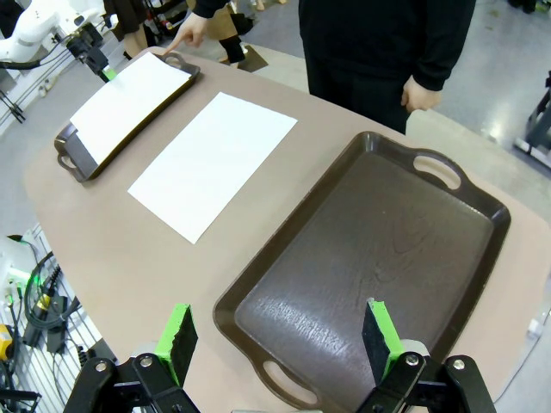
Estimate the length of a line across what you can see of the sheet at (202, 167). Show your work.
True size ≈ 30.4 cm
Endpoints: (160, 218), (255, 104)
Size in the image = sqrt((255 - 160)^2 + (218 - 104)^2) = 148 px
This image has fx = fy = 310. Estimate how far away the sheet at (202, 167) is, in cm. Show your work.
Distance = focal length * true size / size in the image = 310 * 30.4 / 148 = 63.7 cm
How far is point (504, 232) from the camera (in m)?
0.353
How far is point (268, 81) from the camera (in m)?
0.657
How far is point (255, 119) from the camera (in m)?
0.615
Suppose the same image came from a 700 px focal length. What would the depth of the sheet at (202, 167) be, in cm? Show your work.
Distance = focal length * true size / size in the image = 700 * 30.4 / 148 = 143.8 cm
